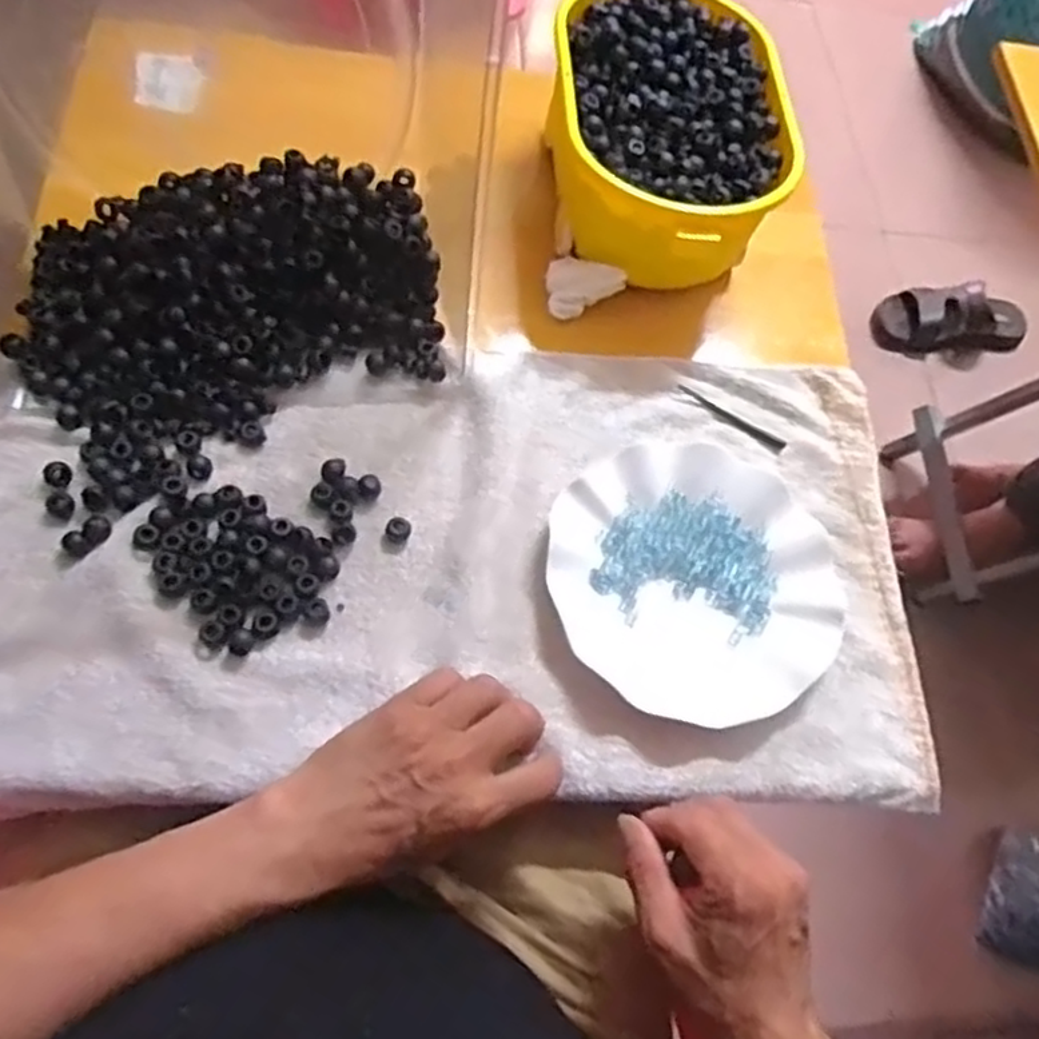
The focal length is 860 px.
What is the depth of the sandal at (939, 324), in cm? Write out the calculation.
Endpoints: (869, 325), (1025, 316)
True size ≈ 24.5 cm
Size in pixels = sqrt((1025 - 869)^2 + (325 - 316)^2) = 156 px
Distance = focal length * true size / size in pixels = 860 * 24.5 / 156 = 135.1 cm
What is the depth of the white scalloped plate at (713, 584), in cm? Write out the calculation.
Endpoints: (545, 584), (842, 584)
True size ≈ 18.6 cm
Size in pixels = 842 - 545 = 297 px
Distance = focal length * true size / size in pixels = 860 * 18.6 / 297 = 53.9 cm
